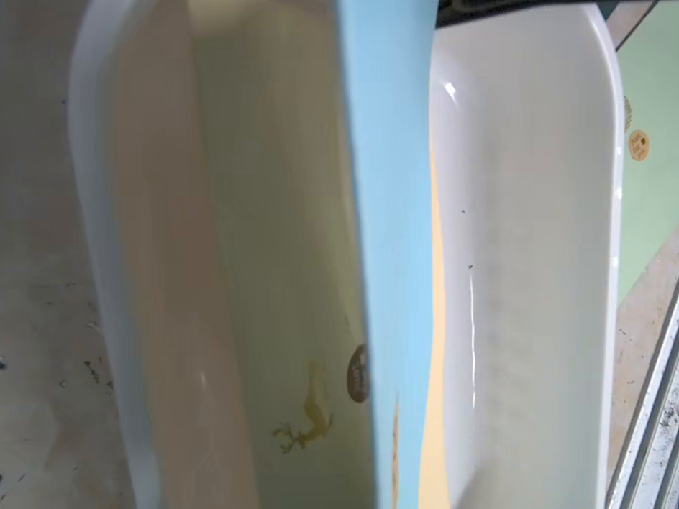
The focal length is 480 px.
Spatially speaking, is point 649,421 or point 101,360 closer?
point 101,360

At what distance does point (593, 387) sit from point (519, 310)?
48 mm

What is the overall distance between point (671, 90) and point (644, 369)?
18.4 cm

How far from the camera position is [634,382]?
0.979ft

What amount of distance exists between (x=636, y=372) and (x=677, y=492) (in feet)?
0.289

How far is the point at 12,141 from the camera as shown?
21.9cm

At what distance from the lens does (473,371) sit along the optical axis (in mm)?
243

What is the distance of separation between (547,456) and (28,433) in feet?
0.733

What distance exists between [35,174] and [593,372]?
24.6 cm

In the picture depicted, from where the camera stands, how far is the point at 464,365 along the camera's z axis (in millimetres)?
242

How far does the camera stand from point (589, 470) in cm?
18.8

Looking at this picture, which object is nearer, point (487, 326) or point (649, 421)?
point (487, 326)

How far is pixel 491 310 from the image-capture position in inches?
9.26

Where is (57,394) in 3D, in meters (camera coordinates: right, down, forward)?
(-0.117, 0.056, 0.217)

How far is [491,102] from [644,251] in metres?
0.176

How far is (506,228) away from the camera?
226 mm

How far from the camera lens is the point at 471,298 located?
243 mm

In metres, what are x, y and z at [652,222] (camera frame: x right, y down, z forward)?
(0.216, -0.021, 0.309)

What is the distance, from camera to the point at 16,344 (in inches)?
8.44

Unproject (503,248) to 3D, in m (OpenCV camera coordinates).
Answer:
(0.081, -0.002, 0.228)
